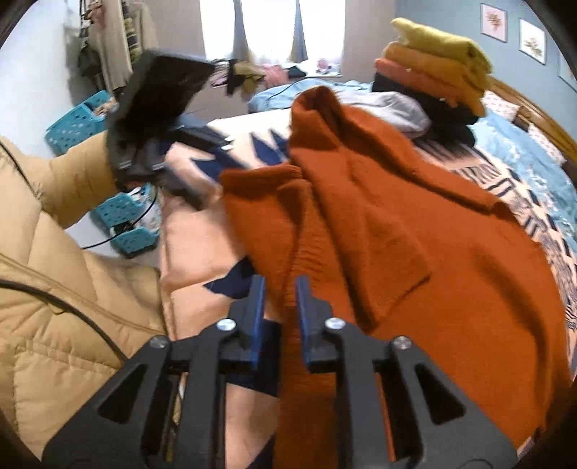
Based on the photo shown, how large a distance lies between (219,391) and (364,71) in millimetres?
3203

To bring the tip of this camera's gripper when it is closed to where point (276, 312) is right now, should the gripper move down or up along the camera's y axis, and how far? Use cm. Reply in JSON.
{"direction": "down", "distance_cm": 2.8}

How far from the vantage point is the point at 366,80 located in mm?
2333

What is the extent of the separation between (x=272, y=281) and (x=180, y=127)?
6.55 inches

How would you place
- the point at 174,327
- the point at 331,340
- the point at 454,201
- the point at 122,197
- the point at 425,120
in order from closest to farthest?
the point at 331,340 < the point at 174,327 < the point at 454,201 < the point at 425,120 < the point at 122,197

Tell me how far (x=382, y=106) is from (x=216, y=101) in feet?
6.65

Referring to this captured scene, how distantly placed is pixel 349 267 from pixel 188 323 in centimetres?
13.1

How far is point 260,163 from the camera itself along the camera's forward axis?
302mm

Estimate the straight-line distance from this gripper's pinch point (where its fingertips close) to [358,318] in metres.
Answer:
0.06

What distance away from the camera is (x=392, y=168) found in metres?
0.23

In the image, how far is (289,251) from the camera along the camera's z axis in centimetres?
17.4

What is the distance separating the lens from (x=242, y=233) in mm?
195

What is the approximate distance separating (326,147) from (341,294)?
0.548ft

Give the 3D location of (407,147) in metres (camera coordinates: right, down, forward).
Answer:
(0.162, -0.100, 0.236)

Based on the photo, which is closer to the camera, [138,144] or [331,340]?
[331,340]

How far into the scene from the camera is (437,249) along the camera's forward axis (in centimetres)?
16.7

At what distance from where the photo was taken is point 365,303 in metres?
0.14

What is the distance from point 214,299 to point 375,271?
0.13m

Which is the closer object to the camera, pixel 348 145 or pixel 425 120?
pixel 348 145

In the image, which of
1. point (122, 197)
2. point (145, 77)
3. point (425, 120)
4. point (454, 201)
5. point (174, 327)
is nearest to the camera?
point (145, 77)

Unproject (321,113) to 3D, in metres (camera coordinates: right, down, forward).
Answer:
(0.054, -0.144, 0.254)

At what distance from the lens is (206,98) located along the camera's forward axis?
184.1cm

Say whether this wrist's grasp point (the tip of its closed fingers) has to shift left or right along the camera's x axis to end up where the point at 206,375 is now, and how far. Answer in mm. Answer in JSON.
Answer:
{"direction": "left", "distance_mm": 23}

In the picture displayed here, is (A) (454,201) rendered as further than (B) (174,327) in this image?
Yes

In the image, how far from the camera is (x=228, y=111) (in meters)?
2.03

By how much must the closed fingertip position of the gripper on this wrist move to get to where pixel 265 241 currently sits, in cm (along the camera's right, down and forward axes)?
(-1.2, -2.4, 5.4)

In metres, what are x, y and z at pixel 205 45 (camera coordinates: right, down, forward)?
(-0.681, -1.663, 1.454)
